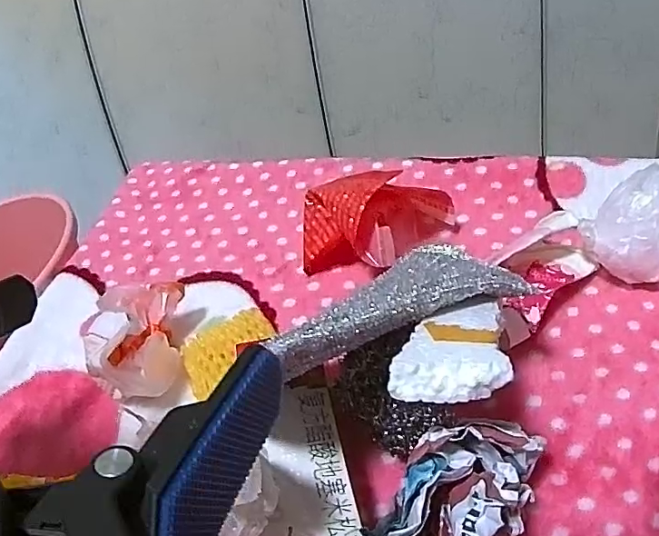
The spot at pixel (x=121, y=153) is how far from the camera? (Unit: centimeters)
Approximately 98.6 cm
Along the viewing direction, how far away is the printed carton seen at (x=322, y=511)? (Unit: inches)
Approximately 7.7 in
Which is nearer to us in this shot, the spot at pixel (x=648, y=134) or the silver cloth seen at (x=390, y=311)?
The silver cloth seen at (x=390, y=311)
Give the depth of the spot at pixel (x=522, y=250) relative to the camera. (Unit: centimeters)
Approximately 28.5 cm
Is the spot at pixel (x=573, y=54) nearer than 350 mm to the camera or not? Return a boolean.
False
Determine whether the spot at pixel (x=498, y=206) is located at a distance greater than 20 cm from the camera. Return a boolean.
True
